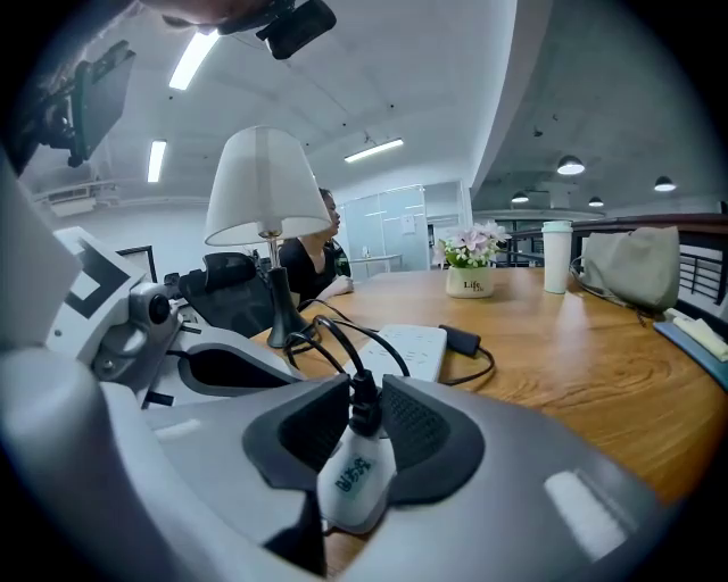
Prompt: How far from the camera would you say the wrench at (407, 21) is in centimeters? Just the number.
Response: Not found.

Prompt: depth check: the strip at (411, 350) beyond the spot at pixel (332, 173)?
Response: No.

